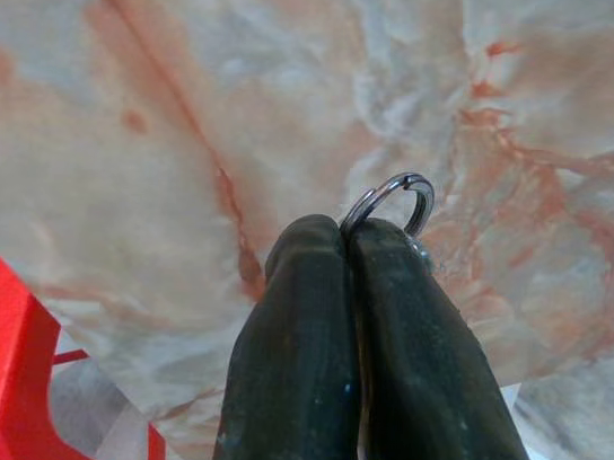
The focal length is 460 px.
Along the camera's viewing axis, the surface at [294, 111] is 23.6 centimeters out.
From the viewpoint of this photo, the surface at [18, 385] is 44.3 centimeters away.
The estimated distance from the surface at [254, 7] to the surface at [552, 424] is 86.1 centimeters.
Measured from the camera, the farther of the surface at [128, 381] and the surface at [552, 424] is the surface at [552, 424].
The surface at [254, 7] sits 19.7 centimeters from the camera.
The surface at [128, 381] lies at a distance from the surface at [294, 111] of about 28.1 centimeters.
